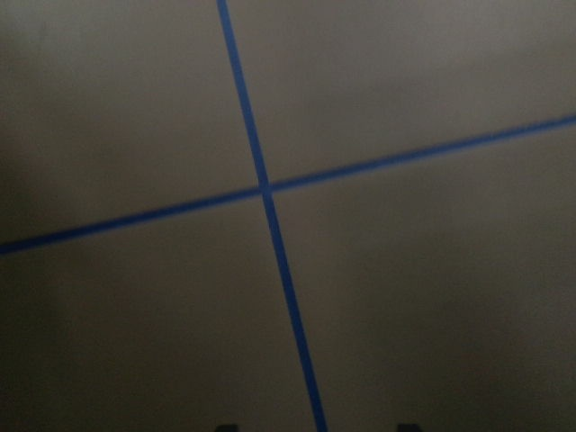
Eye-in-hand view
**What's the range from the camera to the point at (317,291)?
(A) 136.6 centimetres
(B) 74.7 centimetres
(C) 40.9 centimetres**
(C)

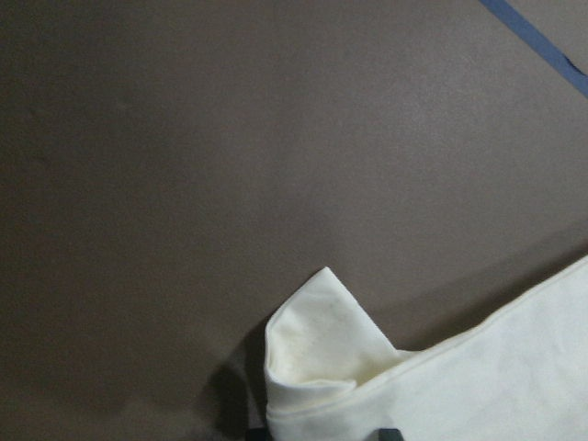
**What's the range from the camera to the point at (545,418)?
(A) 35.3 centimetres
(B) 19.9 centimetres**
(B)

